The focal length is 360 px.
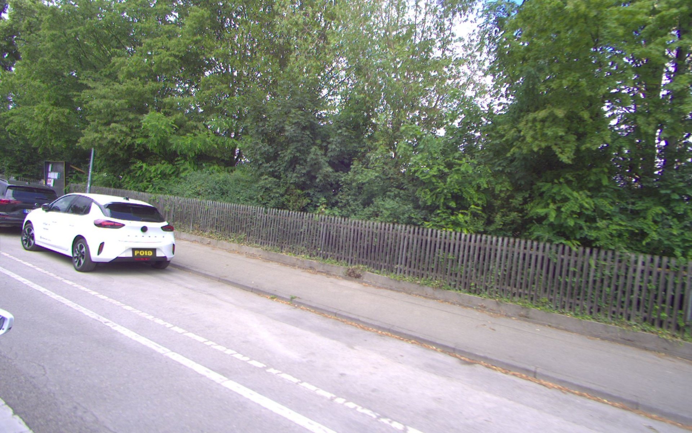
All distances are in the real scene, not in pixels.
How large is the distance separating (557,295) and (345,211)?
5.22 meters

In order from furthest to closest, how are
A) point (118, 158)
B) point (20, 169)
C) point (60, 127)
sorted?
point (20, 169) > point (60, 127) > point (118, 158)

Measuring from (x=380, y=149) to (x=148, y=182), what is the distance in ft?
34.6

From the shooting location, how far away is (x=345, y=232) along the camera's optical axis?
9.19 m

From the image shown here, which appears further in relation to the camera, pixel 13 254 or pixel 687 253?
pixel 13 254

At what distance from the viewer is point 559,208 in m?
7.23

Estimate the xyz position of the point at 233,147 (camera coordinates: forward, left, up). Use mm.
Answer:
(15349, 4949, 3286)

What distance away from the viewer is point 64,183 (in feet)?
58.1

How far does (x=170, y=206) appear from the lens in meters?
13.3

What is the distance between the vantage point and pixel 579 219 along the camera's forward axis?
6851 millimetres

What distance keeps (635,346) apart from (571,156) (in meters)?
3.22

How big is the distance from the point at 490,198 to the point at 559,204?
137cm

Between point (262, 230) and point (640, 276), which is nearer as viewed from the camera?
point (640, 276)

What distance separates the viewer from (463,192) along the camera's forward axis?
786 centimetres

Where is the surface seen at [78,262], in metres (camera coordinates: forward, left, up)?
(6.63, 5.01, -0.64)

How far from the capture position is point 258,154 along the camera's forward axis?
38.3 ft

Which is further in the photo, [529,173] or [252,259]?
[252,259]

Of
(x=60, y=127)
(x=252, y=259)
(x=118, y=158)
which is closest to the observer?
(x=252, y=259)

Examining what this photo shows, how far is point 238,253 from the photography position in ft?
35.9

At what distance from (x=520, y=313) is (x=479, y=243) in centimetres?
151

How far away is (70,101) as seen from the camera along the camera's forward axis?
17.7 meters

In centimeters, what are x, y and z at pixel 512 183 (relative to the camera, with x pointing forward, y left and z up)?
(770, -357, 90)

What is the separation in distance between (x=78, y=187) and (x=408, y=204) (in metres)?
16.9
